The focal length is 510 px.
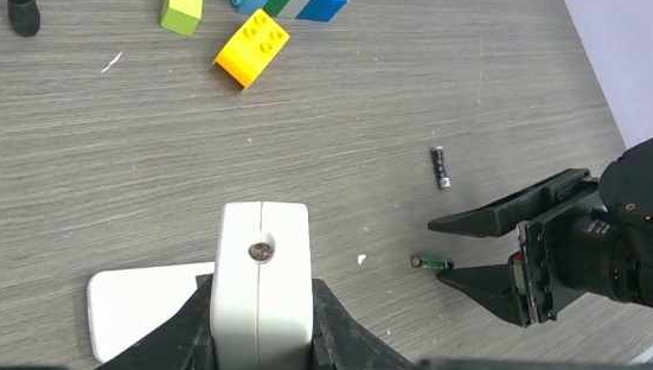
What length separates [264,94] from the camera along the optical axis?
16.68 inches

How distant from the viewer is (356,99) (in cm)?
48.2

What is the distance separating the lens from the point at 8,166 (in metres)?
0.29

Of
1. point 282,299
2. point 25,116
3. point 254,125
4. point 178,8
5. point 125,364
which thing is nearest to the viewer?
point 125,364

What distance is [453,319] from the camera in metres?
0.46

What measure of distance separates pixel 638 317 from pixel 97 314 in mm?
610

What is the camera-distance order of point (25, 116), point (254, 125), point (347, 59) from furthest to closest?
point (347, 59)
point (254, 125)
point (25, 116)

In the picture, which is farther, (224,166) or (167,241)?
(224,166)

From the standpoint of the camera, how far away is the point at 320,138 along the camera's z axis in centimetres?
44.2

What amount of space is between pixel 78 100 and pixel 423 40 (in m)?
0.37

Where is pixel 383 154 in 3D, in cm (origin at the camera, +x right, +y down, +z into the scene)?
(5.0, -2.7, 47.7)

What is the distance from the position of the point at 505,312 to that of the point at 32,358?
0.34 meters

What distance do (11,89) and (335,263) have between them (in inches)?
10.23

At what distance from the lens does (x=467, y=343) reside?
45.8 cm

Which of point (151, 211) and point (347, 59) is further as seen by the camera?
point (347, 59)

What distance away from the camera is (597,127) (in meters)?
0.72

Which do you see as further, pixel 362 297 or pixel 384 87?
pixel 384 87

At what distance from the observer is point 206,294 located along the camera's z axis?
0.386 ft

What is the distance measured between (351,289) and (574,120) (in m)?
0.44

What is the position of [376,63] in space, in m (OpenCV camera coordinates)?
(0.046, -0.117, 0.515)

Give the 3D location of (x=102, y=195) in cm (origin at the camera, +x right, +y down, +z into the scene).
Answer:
(-14.6, 0.6, 31.9)

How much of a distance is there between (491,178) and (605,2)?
387 mm

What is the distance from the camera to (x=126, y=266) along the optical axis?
1.024ft
